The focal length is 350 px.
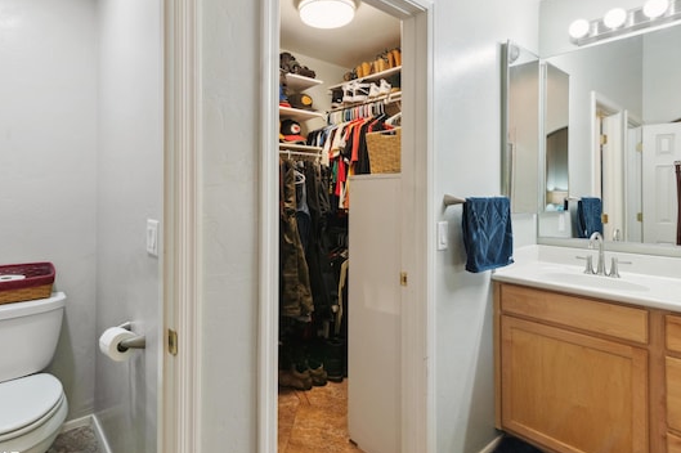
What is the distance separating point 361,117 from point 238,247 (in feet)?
6.89

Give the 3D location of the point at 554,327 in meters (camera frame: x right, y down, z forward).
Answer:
(0.95, 0.44, 1.65)

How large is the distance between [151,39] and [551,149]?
213 centimetres

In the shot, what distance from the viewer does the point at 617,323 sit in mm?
1493

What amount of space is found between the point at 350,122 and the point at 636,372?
211 cm

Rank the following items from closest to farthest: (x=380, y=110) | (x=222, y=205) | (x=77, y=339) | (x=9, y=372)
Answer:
1. (x=222, y=205)
2. (x=9, y=372)
3. (x=77, y=339)
4. (x=380, y=110)

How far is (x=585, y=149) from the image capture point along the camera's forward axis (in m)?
2.07

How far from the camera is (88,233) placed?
190 cm

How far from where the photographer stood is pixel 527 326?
1.74 m

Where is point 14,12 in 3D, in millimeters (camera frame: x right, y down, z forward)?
(-1629, -1072, 1612)

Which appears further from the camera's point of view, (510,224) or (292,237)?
(292,237)

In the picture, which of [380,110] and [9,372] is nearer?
[9,372]

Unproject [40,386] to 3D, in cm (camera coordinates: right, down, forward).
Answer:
(-130, 69, 149)

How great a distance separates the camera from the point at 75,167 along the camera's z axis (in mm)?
1835

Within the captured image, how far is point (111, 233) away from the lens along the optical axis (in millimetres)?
1598

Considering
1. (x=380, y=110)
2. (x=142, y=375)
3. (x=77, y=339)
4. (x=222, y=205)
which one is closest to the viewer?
(x=222, y=205)

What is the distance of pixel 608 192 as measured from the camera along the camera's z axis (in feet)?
6.58

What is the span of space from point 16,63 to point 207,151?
168cm

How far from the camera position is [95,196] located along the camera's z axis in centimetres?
190

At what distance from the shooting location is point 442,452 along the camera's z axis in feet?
5.07

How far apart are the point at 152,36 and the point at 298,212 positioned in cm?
154

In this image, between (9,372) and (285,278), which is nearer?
(9,372)

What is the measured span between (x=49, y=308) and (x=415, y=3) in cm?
213
